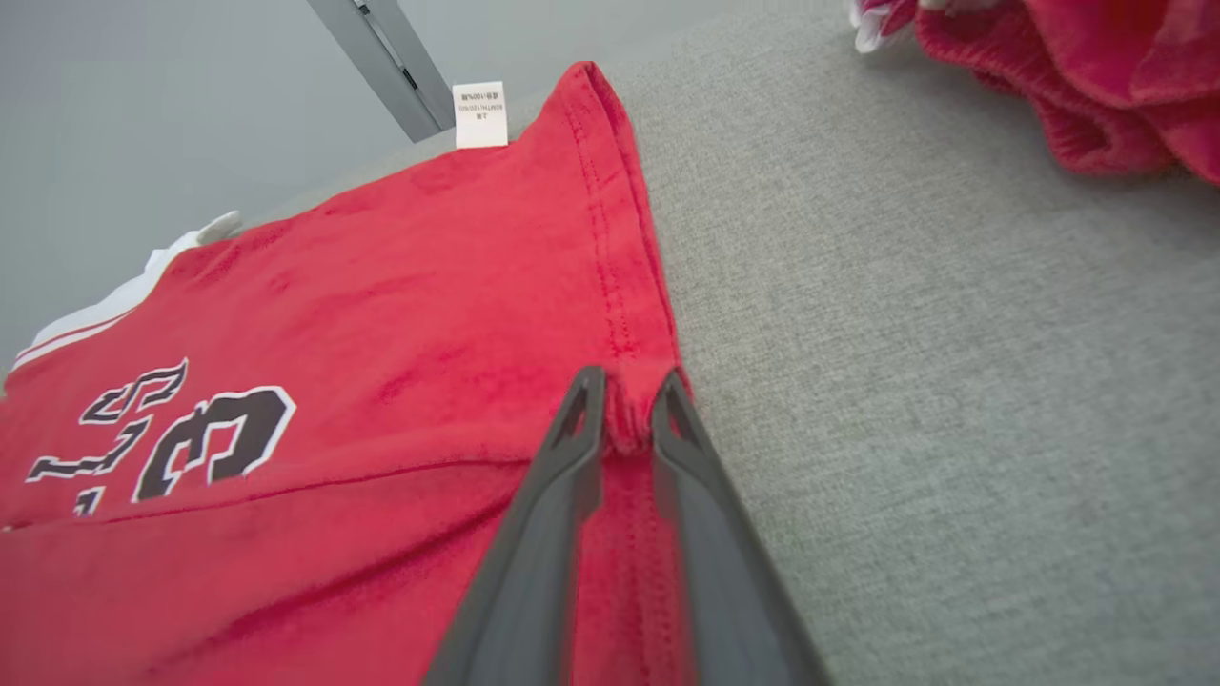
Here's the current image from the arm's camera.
Question: Turned upside down by a half turn, would the image show the garment @ x=375, y=334 in its right half? Answer in JSON.
Answer: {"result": "yes"}

Question: If the image were cropped to keep only x >= width / 2, would the garment @ x=375, y=334 be cut out? Answer in JSON.
Answer: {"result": "yes"}

